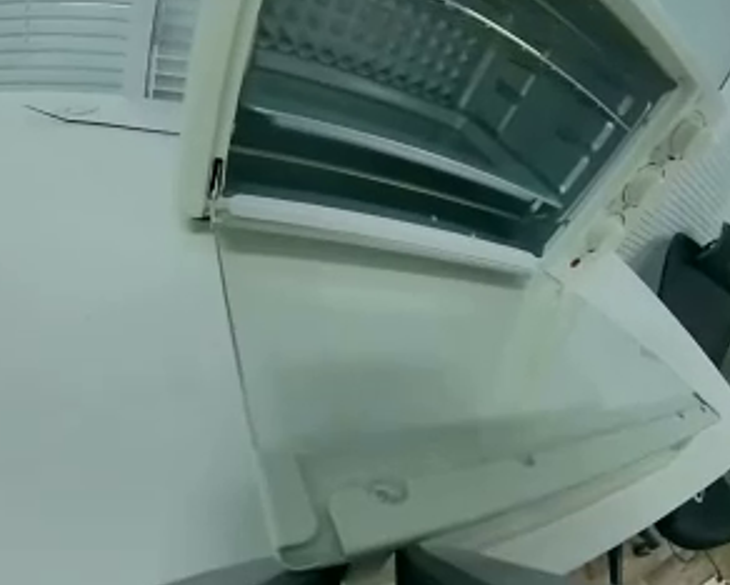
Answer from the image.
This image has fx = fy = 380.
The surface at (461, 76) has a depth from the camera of 464 millimeters.
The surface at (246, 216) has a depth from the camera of 245 millimeters.
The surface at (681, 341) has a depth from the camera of 544 millimeters.
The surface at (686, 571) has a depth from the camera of 1161 millimeters.
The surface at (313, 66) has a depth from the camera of 390 millimeters.
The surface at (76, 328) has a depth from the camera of 166 millimeters.
